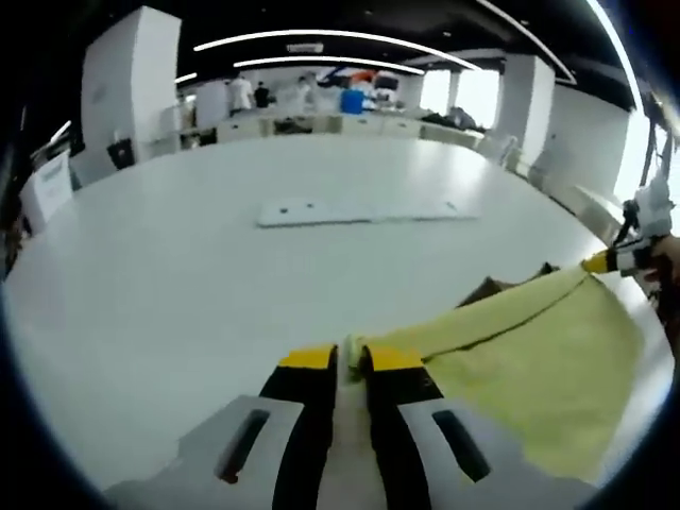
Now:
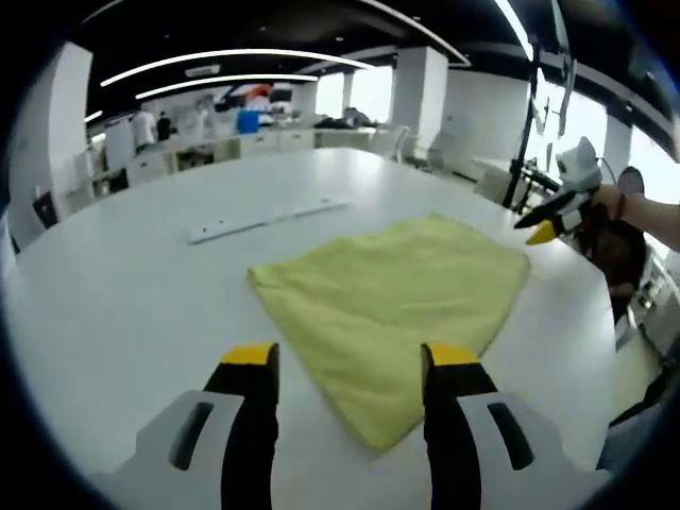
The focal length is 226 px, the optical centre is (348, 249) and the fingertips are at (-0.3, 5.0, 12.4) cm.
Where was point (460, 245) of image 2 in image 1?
[601, 318]
